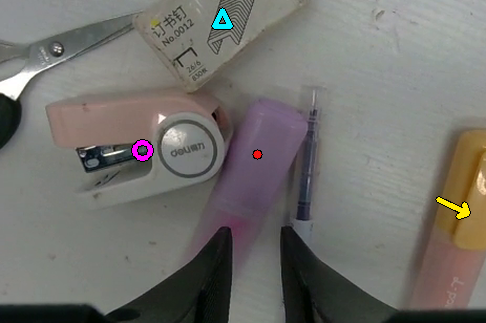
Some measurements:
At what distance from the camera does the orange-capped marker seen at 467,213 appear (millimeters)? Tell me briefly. I'd say 156 millimetres.
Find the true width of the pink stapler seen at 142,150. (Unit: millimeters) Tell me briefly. 37 millimetres
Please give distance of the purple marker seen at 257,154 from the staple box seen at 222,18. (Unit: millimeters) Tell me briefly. Best guess: 48 millimetres.
